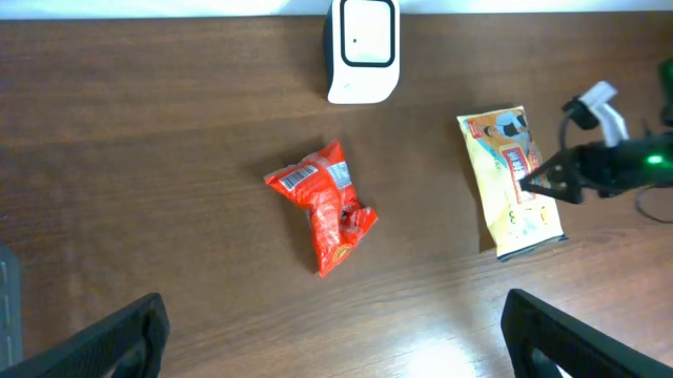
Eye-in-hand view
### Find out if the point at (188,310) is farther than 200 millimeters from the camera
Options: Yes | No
Yes

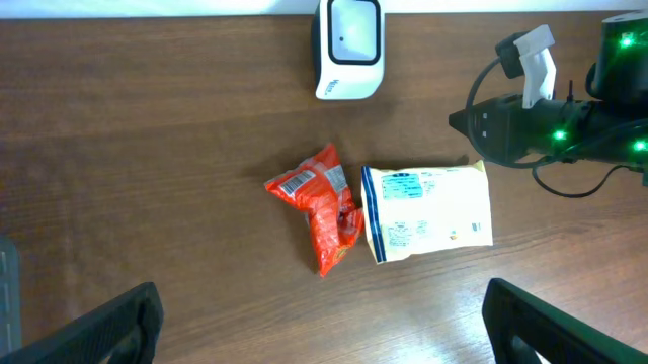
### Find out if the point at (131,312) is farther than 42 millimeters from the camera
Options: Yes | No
Yes

